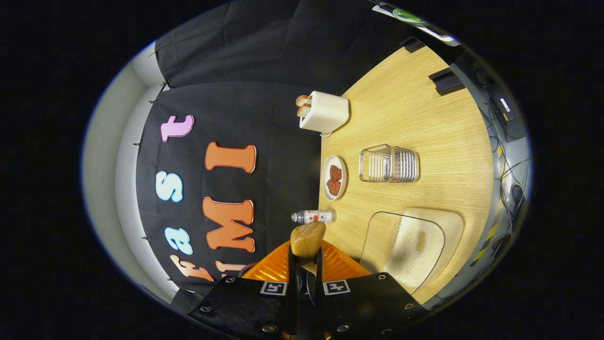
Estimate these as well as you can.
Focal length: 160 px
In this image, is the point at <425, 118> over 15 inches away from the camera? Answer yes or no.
No.
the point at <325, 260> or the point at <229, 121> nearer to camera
The point at <325, 260>.
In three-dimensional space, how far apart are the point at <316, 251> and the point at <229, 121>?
Approximately 34.9 inches.
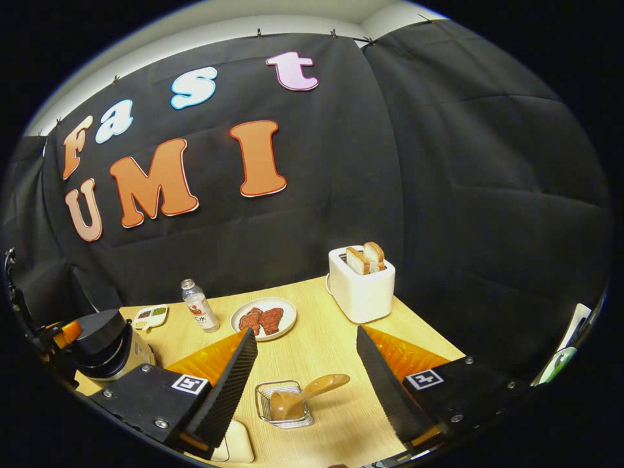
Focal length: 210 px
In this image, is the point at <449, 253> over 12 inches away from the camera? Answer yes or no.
Yes.
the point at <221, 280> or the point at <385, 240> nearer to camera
The point at <221, 280>.
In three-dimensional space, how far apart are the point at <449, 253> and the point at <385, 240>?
Approximately 11.8 inches.
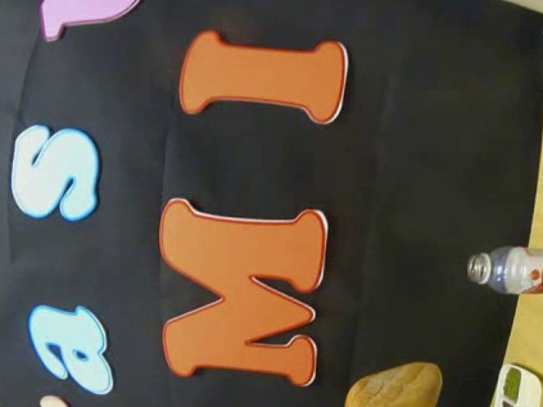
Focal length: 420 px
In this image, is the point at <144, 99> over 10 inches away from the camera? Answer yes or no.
Yes.
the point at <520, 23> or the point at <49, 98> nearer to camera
The point at <520, 23>.
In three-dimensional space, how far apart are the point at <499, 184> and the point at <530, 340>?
Approximately 13.7 inches.
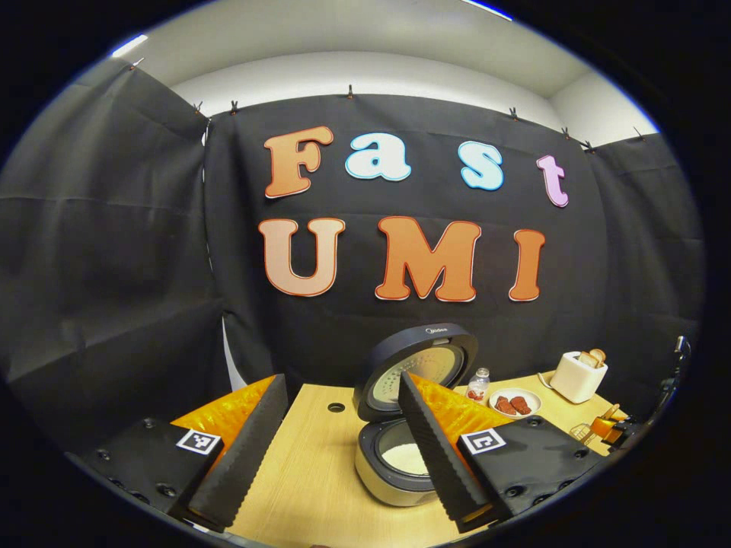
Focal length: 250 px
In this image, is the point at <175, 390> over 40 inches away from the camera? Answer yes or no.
No.
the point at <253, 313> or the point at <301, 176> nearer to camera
The point at <301, 176>.
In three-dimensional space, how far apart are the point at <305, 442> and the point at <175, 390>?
Approximately 17.7 inches.
